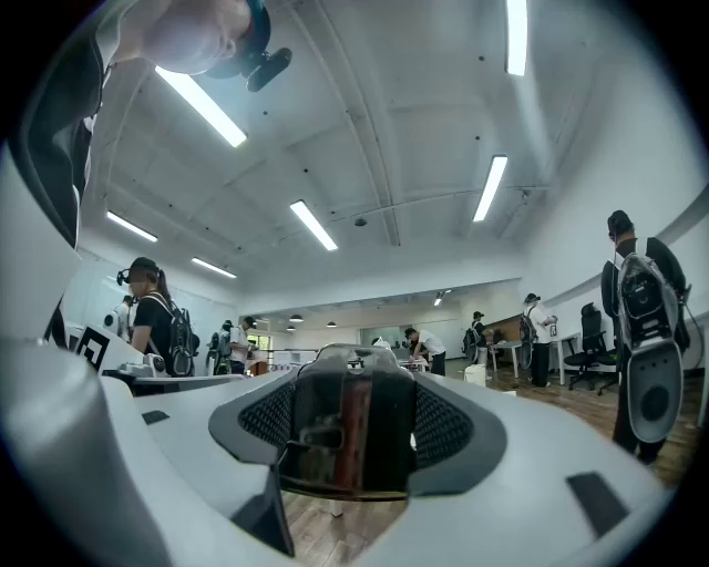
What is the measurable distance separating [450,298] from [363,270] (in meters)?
4.17

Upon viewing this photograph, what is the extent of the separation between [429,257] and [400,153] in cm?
220.4

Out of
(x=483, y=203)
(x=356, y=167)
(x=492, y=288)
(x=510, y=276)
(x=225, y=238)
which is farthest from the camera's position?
(x=492, y=288)

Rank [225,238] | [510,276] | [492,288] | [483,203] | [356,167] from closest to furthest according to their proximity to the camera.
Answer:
[483,203] < [356,167] < [510,276] < [225,238] < [492,288]

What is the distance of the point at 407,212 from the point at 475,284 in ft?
6.59

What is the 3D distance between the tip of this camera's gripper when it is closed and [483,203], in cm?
270.9

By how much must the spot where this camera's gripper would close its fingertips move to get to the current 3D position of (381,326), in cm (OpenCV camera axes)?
(93.2, 134.5, 577.1)

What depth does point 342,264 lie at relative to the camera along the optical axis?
4005mm

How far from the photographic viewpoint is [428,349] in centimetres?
295.0

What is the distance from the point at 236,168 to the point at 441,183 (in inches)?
127.46

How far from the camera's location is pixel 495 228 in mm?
2953

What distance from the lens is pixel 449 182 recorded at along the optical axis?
221.0 centimetres

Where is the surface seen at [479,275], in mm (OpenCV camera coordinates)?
(2554, -256, 2991)

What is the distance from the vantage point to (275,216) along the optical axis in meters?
3.01

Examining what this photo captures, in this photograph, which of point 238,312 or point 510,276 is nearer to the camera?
point 510,276

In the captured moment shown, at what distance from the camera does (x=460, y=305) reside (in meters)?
5.84

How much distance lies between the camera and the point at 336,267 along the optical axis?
403.6cm

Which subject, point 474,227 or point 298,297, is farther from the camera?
point 298,297

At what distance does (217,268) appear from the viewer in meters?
3.14

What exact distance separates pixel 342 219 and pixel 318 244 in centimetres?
169.8

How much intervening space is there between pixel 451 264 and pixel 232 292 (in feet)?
19.61

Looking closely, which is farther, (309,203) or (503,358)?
(503,358)

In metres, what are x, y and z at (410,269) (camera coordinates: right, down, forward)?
(1.177, -0.386, 3.487)

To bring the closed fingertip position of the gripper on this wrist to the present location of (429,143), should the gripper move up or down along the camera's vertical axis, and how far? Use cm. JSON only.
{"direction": "up", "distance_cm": 193.5}

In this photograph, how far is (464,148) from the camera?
1.63m

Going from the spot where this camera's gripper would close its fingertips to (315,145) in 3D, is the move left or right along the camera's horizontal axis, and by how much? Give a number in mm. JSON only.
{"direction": "left", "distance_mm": 539}

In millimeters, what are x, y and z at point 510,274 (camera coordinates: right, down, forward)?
(3243, -284, 2756)
